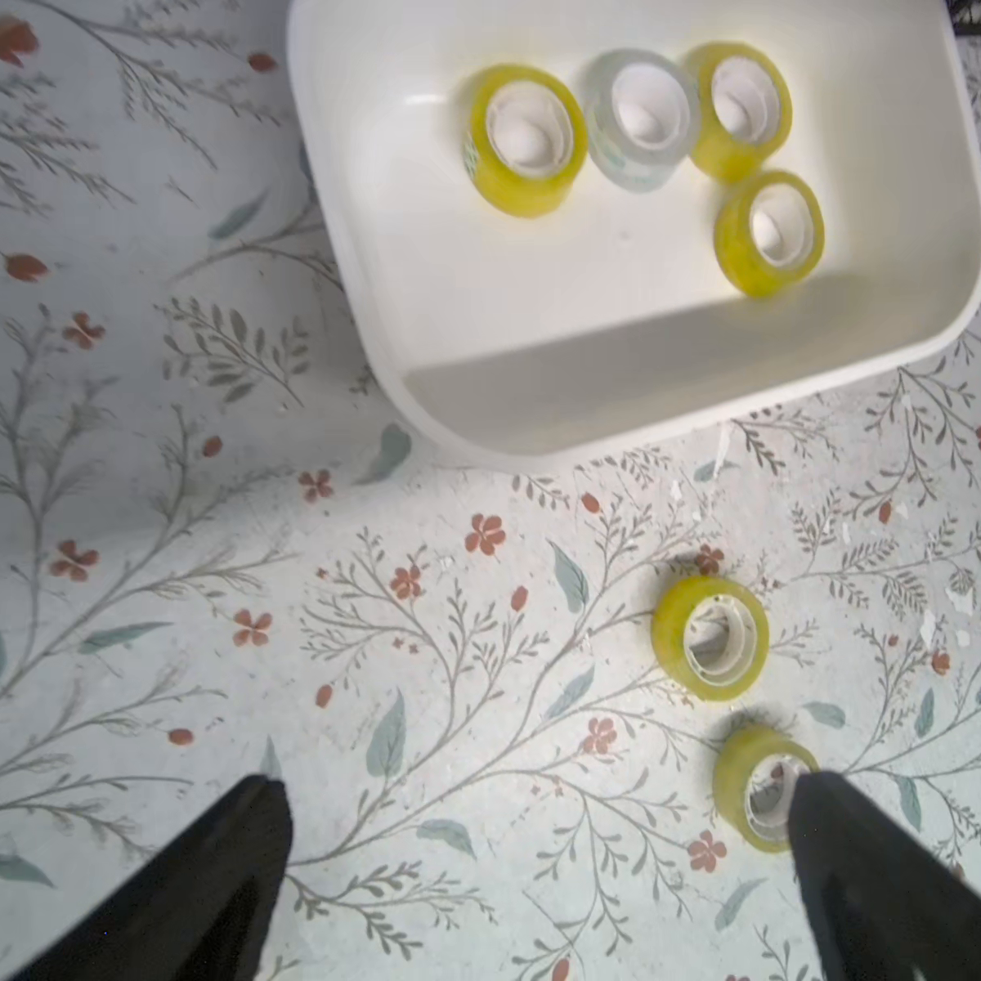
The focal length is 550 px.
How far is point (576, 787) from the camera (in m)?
0.235
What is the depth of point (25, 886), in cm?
18.6
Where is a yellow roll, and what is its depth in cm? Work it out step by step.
Location: (526, 145)
Edges: (468, 130), (586, 155)
Size in the image = √((586 − 468)² + (155 − 130)²) = 121 px
Physical size ≈ 4.7 cm
Distance from the camera = focal length × physical size ÷ size in the image = 550 × 4.7 ÷ 121 = 21.4 cm
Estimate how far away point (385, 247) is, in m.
0.218
